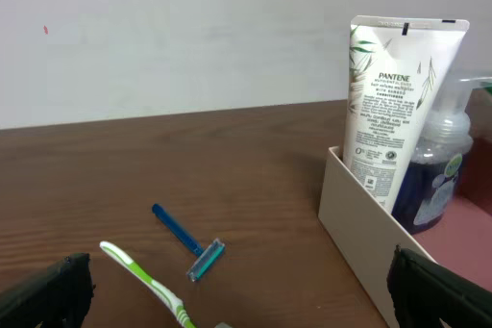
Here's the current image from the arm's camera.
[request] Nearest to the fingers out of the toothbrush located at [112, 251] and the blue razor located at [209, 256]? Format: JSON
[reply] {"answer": "blue razor"}
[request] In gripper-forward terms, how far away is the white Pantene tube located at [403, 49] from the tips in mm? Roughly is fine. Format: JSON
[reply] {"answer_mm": 167}
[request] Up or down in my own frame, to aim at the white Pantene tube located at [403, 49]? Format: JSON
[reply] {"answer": "up"}
